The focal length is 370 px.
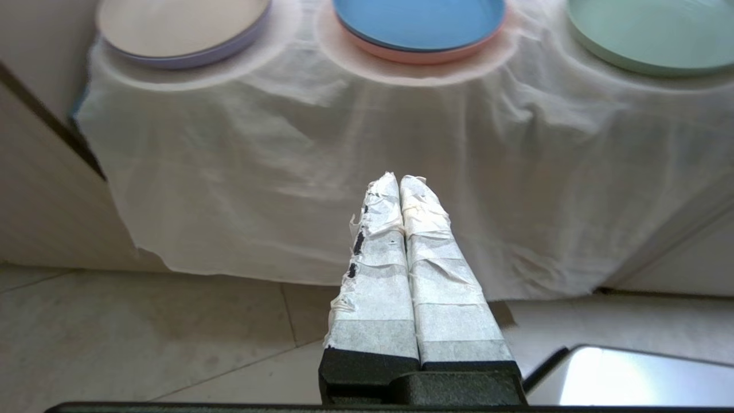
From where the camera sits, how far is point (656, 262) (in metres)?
0.593

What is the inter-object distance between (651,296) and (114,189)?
3.067 ft

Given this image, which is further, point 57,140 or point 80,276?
point 80,276

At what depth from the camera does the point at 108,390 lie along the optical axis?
675 millimetres

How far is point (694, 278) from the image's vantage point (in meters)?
0.635

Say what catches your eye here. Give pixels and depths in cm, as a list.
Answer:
- green plate (648, 35): 41.4 cm

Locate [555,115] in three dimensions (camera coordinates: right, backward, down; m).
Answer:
(0.200, -0.393, -0.102)

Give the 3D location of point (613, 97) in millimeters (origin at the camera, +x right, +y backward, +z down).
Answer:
(253, -381, -117)

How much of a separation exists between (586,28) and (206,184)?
0.468m

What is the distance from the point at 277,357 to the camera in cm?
69.7

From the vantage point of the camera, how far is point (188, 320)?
0.717 m

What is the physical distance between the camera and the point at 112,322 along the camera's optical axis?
2.364 ft

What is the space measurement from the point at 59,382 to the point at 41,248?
252 mm

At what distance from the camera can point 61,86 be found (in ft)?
1.368

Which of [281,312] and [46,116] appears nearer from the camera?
[46,116]

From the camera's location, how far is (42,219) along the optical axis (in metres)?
0.612

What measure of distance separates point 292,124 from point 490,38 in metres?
0.227

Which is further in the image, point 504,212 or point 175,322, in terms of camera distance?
point 175,322
